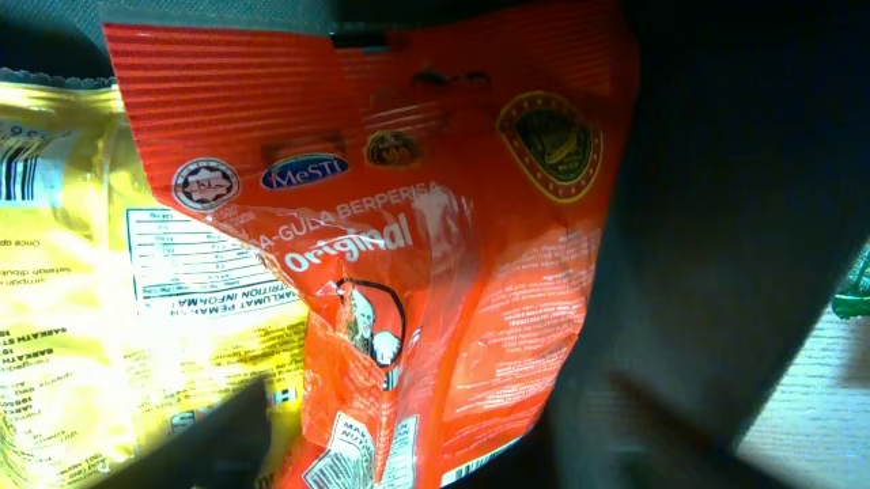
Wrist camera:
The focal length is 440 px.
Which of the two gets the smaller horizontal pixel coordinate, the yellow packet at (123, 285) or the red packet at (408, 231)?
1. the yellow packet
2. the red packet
1.

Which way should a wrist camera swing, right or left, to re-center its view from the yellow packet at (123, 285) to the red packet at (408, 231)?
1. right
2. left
1.

